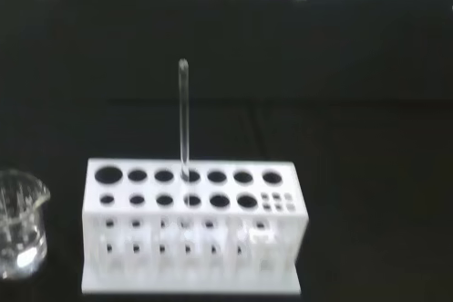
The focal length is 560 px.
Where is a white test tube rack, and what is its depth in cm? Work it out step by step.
Pixel: (192, 230)
Endpoints: (82, 225), (306, 226)
Span in the image = sqrt((306 - 82)^2 + (226 - 225)^2) = 224 px
True span ≈ 22.8 cm
Depth = focal length * true span / span in the image = 560 * 22.8 / 224 = 57.0 cm
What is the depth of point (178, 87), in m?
0.85
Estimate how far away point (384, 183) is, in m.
0.72
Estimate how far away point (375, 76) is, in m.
0.89
